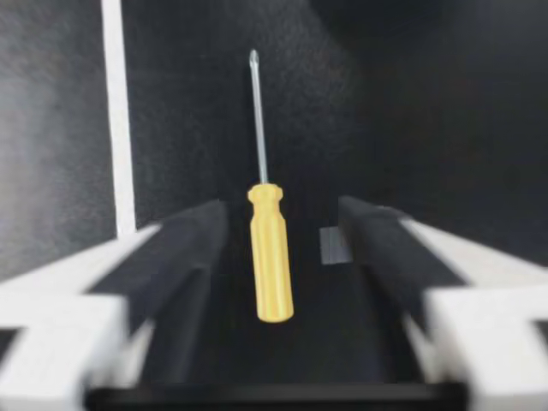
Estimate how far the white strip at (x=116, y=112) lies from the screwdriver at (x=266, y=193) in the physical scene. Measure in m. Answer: 0.09 m
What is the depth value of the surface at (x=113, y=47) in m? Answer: 0.28 m
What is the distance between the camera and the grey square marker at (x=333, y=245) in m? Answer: 0.28 m
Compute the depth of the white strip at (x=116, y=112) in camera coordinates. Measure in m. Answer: 0.28 m
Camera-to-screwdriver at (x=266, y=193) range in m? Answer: 0.27 m
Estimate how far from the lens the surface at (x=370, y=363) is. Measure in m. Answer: 0.28 m
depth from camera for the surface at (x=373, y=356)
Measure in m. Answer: 0.28 m
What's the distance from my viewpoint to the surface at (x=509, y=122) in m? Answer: 0.30 m
